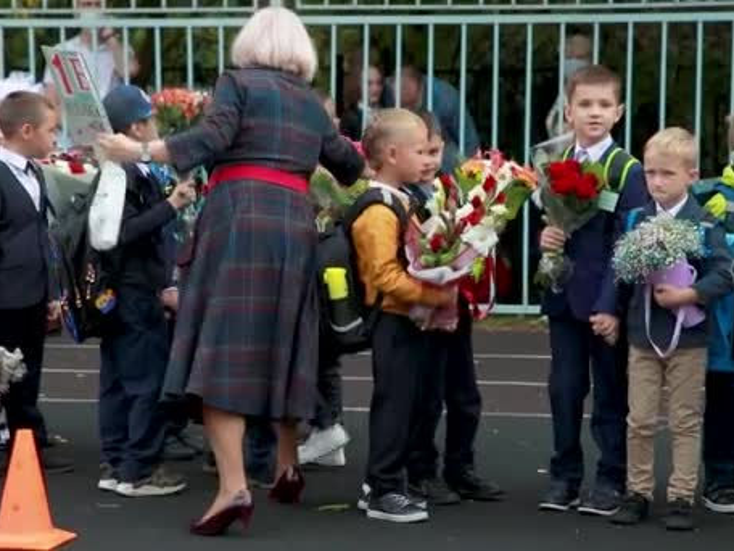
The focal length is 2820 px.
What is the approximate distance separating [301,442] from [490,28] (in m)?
7.61

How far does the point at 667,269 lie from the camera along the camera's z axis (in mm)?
10985

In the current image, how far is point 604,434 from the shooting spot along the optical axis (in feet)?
38.0

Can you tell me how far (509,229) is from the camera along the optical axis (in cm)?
2033

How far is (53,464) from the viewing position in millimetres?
12889

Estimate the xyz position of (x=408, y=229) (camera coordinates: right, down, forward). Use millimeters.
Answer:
(163, -183, 11232)

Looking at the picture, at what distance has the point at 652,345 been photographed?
11.2 m

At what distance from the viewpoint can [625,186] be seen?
37.3 feet

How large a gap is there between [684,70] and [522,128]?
1.25 metres

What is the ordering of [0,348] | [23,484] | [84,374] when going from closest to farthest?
[23,484], [0,348], [84,374]

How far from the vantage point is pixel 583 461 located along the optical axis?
12455 millimetres

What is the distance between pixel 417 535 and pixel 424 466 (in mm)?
999

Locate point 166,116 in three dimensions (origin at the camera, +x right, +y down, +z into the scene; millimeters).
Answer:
(-896, -709, 12612)

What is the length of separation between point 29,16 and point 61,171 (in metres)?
7.93

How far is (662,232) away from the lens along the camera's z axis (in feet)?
35.7

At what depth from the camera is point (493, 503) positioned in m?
12.0

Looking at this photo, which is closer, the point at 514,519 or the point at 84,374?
the point at 514,519

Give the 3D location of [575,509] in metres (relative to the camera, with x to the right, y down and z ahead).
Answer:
(0.86, 0.97, 11.70)

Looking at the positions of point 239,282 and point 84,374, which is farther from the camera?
point 84,374

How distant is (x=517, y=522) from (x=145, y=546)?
5.30 feet

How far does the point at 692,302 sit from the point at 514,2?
9.07m

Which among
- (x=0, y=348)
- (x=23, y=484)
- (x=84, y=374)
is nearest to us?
(x=23, y=484)
